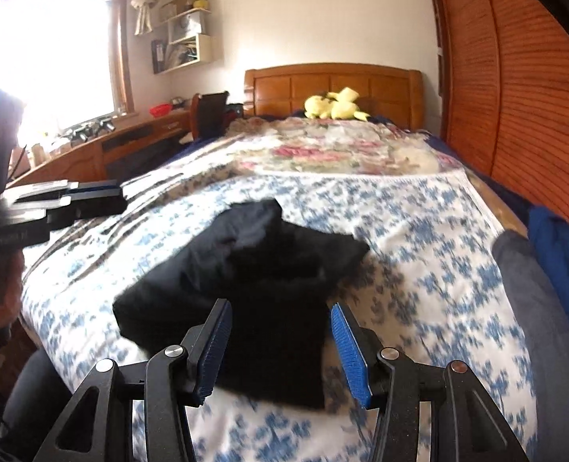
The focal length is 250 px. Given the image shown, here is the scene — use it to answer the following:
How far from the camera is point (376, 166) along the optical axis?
808 mm

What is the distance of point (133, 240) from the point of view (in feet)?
1.60

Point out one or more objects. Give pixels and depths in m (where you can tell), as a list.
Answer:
- blue-flowered bedspread (426, 257): 0.372 m
- dark navy garment (248, 264)
- desk (129, 144): 1.327 m

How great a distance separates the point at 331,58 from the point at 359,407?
2.12m

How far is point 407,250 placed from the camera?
1.294 feet

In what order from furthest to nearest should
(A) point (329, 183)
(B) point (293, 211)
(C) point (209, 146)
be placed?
(C) point (209, 146)
(A) point (329, 183)
(B) point (293, 211)

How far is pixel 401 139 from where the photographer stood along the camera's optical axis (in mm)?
1241

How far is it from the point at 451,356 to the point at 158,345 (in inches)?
12.91

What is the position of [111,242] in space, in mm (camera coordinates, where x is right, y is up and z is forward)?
(-412, -23, 479)

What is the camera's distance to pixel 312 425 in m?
0.16

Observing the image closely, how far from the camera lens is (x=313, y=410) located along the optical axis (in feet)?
0.57

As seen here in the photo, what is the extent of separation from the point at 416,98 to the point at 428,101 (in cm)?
15.5

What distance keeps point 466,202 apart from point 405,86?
1.51 m

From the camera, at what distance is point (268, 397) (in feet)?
0.62

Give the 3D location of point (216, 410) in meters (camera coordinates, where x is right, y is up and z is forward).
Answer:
(-0.062, -0.165, 0.175)

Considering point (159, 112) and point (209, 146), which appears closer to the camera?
point (209, 146)

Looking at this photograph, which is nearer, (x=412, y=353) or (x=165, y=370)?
(x=165, y=370)

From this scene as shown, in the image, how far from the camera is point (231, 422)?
165 millimetres
